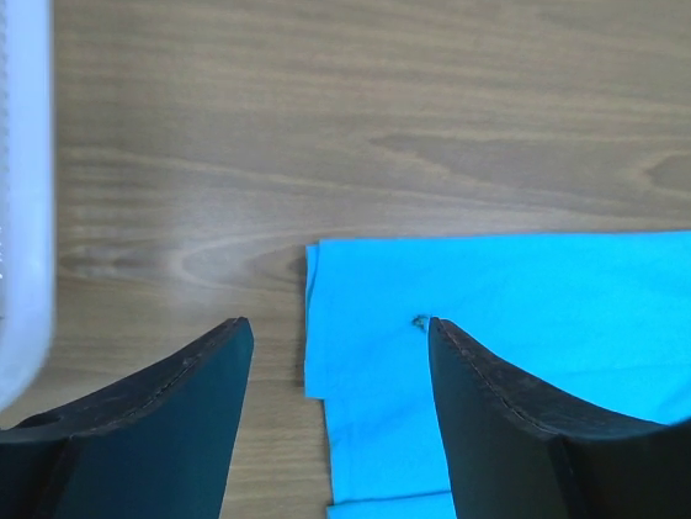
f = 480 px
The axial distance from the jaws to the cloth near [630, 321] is 3.6 in.
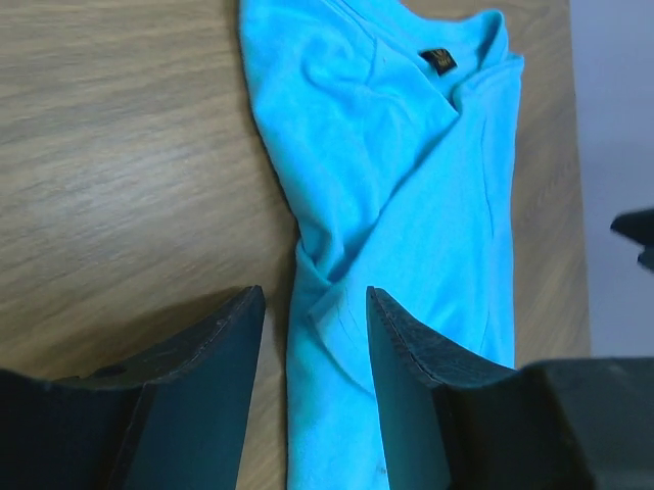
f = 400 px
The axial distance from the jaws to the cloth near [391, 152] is 2.9 in.
